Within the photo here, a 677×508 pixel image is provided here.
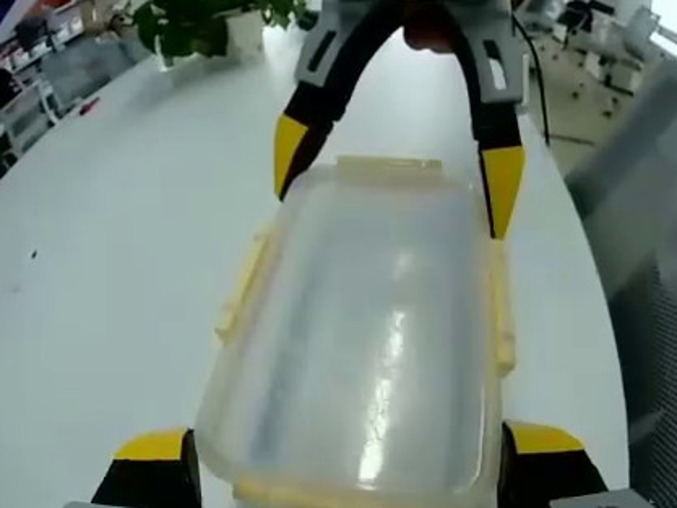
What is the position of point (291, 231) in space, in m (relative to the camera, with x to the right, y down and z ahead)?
(-0.031, -0.015, 0.225)

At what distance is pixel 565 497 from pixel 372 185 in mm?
220

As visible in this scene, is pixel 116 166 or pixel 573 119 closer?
pixel 116 166

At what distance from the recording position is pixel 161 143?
0.436 m

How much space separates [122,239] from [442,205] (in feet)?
0.994

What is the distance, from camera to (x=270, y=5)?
22.79 inches

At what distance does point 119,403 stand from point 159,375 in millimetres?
40

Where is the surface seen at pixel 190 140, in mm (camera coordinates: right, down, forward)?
(-201, -157, 423)

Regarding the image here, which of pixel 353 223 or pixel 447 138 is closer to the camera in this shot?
pixel 353 223

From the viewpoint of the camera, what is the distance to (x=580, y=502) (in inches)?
2.30

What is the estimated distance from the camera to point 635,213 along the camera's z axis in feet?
0.722

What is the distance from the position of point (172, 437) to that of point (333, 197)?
0.614 feet

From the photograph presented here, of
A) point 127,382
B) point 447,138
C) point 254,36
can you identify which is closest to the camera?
point 127,382

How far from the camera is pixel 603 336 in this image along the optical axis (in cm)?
18.0

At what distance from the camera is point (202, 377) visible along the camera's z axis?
199 mm

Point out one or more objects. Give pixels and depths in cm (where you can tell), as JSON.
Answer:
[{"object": "white table", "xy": [64, 286], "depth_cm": 27.2}, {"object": "potted plant", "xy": [208, 10], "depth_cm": 51.3}, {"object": "clear plastic container", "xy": [362, 349]}]

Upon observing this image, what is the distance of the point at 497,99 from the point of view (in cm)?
13.9

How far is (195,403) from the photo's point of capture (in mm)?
187
